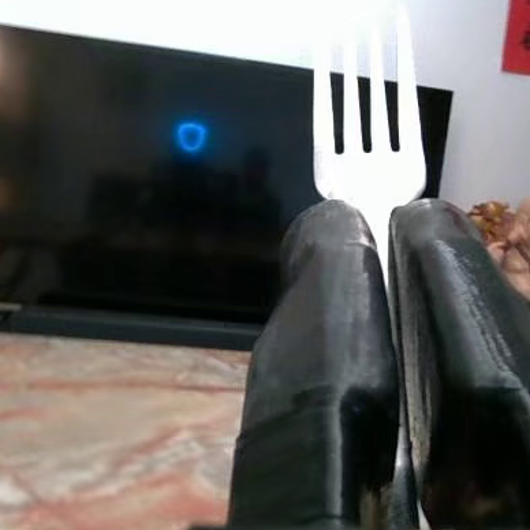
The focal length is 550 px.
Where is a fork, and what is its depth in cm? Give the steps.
Location: (377, 179)
Endpoints: (314, 154), (420, 143)
Apparent size = √((420 − 314)² + (154 − 143)²) = 107 px
True size ≈ 2.3 cm
Depth = focal length × true size ÷ apparent size = 550 × 2.3 ÷ 107 = 11.8 cm
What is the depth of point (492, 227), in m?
1.256
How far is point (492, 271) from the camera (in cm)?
7.2
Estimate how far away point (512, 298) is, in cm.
7.0
